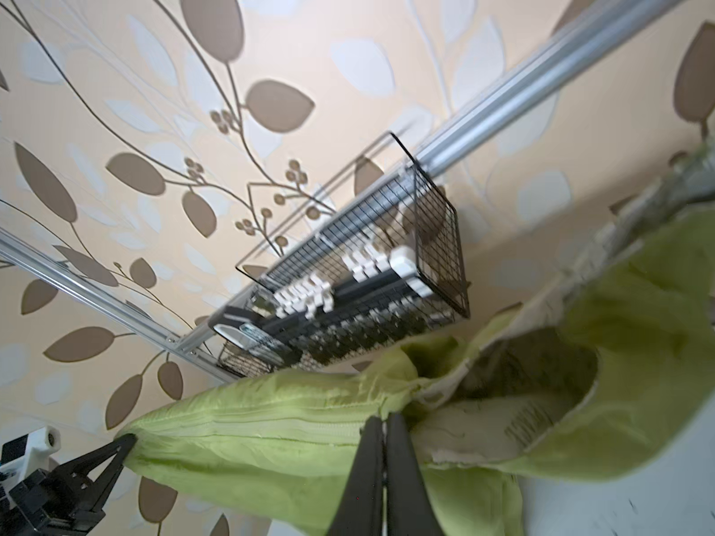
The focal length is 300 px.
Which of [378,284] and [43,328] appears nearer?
[378,284]

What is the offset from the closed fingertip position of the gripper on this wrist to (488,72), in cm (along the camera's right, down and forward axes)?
(12.4, -23.2, 19.1)

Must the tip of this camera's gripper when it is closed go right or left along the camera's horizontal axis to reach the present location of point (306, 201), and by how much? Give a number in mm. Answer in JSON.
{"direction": "left", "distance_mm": 80}

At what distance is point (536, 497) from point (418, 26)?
574 millimetres

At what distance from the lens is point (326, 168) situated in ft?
1.33

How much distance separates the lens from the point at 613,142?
296 millimetres

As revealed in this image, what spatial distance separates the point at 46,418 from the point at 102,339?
0.17 m

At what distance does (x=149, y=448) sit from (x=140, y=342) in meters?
0.49

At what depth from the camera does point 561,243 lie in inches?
15.32

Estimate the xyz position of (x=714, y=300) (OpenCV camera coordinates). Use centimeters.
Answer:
(50.7, 4.3, 38.1)

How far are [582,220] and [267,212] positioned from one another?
1.463ft

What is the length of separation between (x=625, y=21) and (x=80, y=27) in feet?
1.91

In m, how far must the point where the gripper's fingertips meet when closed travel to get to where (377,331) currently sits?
0.25

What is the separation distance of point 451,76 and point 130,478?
97.4cm

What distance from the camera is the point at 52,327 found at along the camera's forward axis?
751 millimetres

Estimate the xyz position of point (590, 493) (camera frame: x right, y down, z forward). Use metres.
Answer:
(0.304, 0.274, 0.369)

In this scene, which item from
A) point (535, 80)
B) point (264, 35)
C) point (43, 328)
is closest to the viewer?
point (535, 80)

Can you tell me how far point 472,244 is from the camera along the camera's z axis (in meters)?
0.43

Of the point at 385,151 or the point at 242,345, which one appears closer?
the point at 385,151

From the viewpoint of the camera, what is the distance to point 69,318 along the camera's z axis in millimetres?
776

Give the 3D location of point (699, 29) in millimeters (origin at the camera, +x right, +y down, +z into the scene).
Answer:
(292, -192, 225)

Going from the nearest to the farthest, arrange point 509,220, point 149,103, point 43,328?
point 509,220 → point 149,103 → point 43,328

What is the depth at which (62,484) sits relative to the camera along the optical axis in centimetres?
42.1

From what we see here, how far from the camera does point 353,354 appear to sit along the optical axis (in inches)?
15.13

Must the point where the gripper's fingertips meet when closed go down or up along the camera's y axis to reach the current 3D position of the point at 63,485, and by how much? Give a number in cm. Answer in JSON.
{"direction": "down", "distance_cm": 20.7}

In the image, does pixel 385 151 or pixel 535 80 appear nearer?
pixel 535 80

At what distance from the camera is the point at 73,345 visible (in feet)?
2.50
